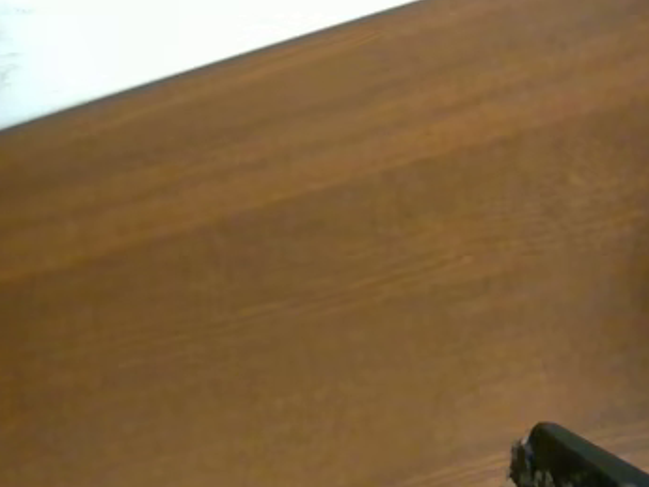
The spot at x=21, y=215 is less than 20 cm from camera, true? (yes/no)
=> No
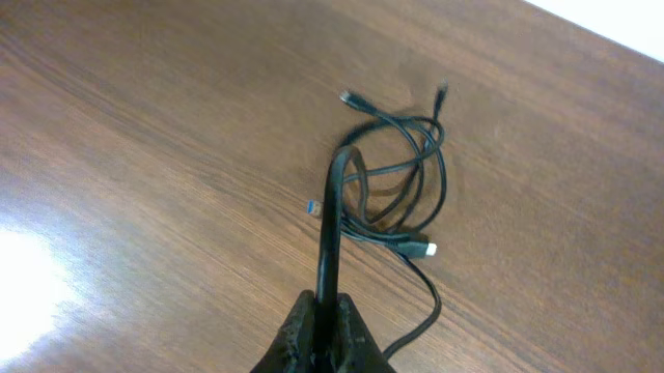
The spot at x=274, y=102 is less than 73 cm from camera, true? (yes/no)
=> Yes
